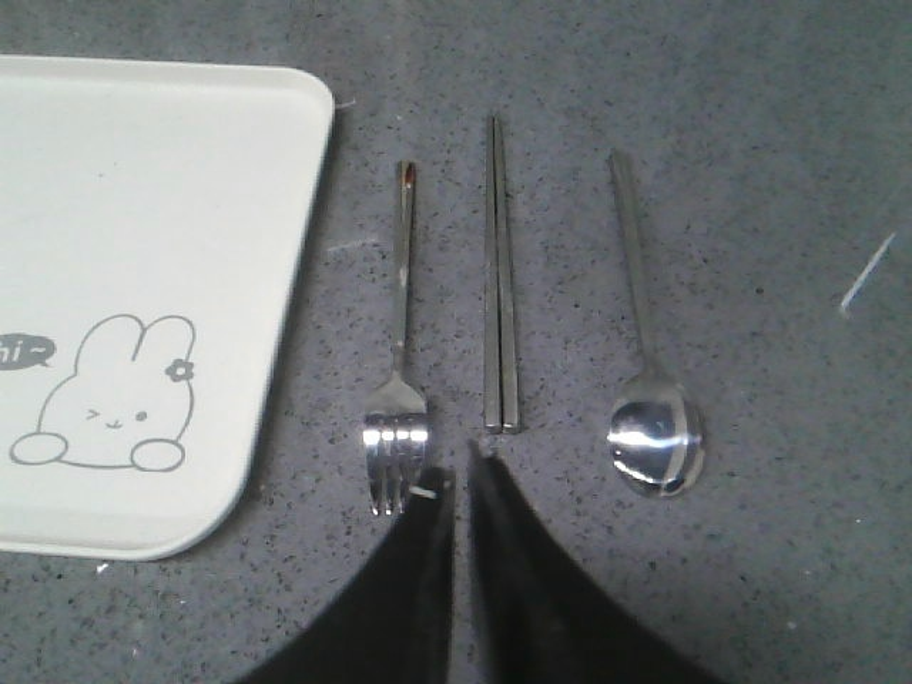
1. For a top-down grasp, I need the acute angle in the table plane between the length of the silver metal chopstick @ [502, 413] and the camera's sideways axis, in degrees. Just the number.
89
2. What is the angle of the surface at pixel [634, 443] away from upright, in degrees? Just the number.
89
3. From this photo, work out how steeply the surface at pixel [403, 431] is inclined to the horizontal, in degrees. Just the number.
3
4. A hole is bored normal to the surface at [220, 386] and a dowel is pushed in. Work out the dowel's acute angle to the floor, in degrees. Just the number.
90
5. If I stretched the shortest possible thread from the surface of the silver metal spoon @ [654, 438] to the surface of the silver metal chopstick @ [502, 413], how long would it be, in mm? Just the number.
35
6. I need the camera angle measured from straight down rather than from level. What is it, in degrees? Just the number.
32
